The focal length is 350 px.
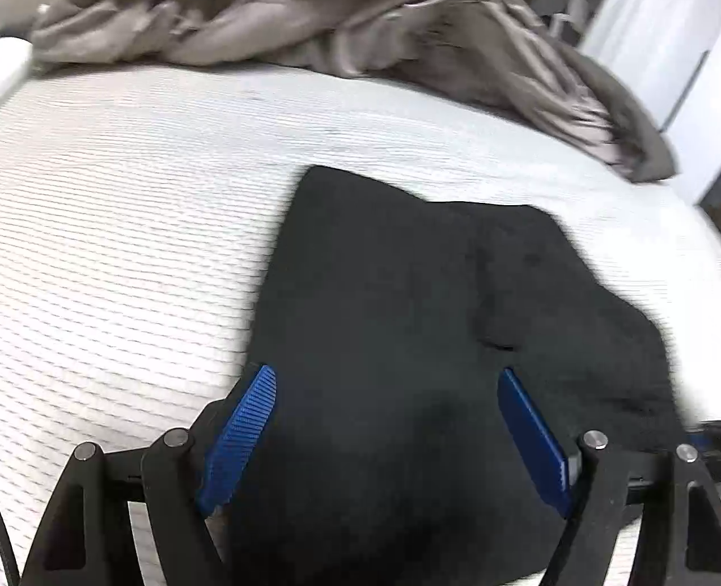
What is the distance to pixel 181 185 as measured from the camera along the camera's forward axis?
0.960ft

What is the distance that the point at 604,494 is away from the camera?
0.165 ft

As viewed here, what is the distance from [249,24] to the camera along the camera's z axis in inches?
17.23

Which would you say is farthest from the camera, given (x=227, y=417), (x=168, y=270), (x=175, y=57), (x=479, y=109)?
(x=479, y=109)

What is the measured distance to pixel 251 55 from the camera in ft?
1.63

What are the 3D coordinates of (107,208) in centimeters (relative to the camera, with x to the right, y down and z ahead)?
(-23.0, -7.2, 24.8)

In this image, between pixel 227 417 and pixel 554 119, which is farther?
pixel 554 119

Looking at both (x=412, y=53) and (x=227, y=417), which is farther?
(x=412, y=53)

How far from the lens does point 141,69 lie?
0.45 metres

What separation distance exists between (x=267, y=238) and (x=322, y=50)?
0.47 meters

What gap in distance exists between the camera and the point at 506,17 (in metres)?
0.44

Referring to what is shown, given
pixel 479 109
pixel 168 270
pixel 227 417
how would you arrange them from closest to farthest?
1. pixel 227 417
2. pixel 168 270
3. pixel 479 109

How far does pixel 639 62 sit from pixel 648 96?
0.25m

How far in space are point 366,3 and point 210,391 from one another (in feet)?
2.03

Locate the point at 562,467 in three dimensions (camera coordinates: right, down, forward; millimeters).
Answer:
(46, 42, 64)

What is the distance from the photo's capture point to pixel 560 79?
56.4cm

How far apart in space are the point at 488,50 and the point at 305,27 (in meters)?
0.33

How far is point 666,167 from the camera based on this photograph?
25.15 inches

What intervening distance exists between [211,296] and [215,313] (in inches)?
0.59

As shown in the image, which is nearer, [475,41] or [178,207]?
[178,207]

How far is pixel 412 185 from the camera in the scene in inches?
15.24

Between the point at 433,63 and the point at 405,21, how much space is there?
0.425 ft

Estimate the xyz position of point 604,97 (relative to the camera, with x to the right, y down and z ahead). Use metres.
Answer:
(0.615, -0.498, 0.627)
